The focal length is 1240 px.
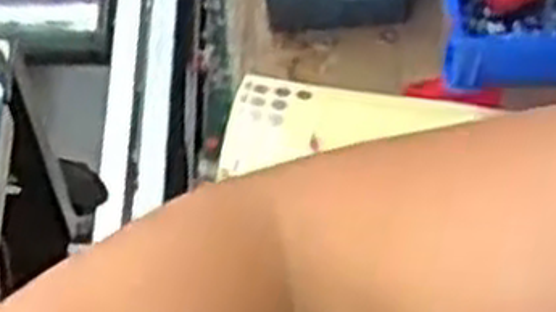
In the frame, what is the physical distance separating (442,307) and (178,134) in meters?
0.476

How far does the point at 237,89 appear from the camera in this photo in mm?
766

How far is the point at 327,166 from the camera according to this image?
12.41 inches

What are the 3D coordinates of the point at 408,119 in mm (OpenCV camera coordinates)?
(78, -22, 745)

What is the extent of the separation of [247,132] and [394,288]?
18.27 inches

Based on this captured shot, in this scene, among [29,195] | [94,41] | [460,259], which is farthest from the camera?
[94,41]

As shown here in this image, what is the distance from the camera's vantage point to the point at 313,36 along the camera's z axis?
2.547 ft

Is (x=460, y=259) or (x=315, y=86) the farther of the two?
(x=315, y=86)

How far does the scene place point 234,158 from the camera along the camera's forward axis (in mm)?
733

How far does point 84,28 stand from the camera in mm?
837

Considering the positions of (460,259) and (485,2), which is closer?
(460,259)

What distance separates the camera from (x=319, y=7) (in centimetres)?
76.5

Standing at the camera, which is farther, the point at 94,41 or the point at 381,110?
the point at 94,41

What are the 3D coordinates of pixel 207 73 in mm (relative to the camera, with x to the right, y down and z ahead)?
(-44, -52, 770)

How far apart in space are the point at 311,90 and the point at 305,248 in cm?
47.0

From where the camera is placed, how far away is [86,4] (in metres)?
0.825

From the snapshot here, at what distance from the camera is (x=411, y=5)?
0.773 m

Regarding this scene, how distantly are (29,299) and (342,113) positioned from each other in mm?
470

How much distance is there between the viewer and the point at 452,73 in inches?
29.88

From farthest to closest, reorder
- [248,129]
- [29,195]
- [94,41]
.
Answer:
1. [94,41]
2. [248,129]
3. [29,195]

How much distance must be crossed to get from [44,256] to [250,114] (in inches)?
6.84

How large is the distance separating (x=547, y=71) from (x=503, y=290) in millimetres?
516

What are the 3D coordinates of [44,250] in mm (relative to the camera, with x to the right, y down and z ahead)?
(-117, 47, 622)
